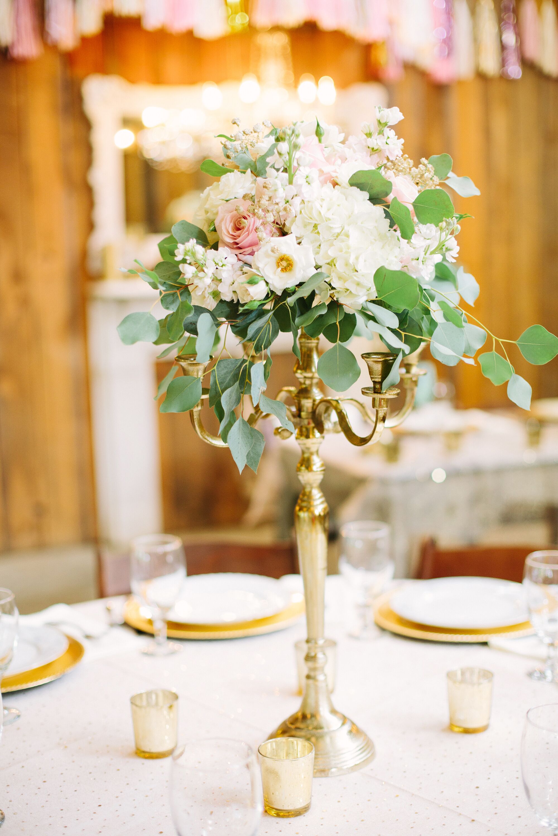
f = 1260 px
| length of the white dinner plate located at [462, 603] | 0.8 ft |
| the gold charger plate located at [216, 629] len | 1.0 ft |
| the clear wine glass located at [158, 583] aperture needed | 0.3 ft |
